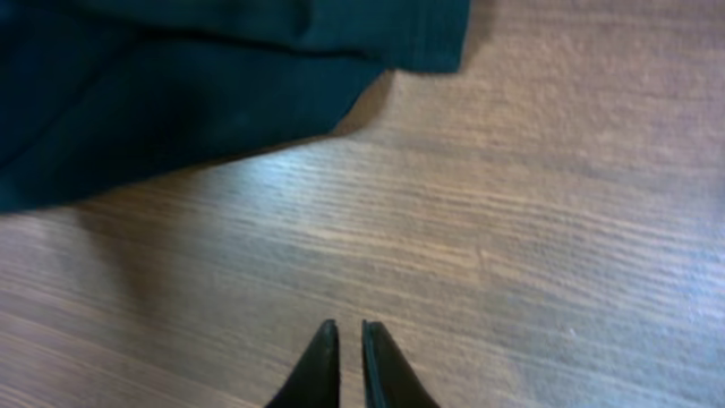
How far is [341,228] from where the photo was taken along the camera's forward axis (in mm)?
166

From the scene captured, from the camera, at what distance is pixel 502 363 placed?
0.490 feet

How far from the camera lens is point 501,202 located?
148 millimetres

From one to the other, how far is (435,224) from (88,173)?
0.19m

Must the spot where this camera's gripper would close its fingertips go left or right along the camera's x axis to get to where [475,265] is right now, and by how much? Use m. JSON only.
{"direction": "right", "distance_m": 0.048}

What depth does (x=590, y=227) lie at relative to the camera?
13.9cm

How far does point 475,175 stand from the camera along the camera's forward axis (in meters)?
0.15

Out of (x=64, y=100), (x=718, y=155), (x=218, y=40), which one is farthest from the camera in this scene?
(x=64, y=100)

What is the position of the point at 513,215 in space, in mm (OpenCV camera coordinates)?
(62, 5, 147)

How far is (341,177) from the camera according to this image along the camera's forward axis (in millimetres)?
166

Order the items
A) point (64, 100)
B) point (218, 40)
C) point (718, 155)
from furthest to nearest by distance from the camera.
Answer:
point (64, 100), point (218, 40), point (718, 155)

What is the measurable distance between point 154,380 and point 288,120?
15.7 cm

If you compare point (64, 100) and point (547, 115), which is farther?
point (64, 100)

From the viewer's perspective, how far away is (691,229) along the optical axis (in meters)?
0.13

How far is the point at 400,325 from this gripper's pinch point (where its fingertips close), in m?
0.07

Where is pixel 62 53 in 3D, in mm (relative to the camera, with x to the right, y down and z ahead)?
(-159, -80, 195)

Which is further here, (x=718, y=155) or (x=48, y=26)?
(x=48, y=26)

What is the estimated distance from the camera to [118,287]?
7.97 inches

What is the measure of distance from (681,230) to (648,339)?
4.2 centimetres

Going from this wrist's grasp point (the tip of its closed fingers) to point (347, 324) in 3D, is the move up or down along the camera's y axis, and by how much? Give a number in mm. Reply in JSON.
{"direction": "down", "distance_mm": 20}

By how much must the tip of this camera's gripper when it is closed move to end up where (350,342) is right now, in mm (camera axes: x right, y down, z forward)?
(-4, 29, 72)

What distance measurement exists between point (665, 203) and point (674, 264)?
2.2 cm

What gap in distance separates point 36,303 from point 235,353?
138 millimetres

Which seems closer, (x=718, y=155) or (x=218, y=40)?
(x=718, y=155)

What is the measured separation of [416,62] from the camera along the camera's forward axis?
155 mm

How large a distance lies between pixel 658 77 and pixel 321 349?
0.493 feet

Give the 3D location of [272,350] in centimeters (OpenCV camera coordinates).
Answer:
(-4.2, 7.2, 17.7)
